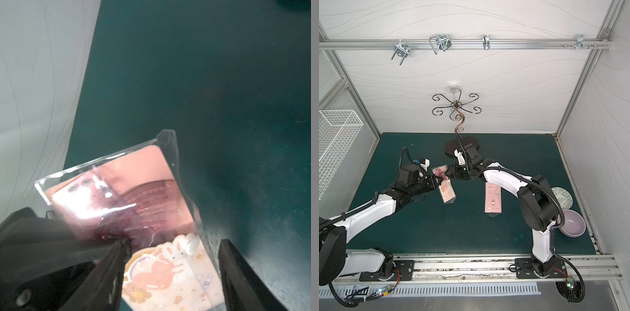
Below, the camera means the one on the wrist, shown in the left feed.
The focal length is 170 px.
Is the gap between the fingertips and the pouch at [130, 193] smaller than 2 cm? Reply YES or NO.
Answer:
NO
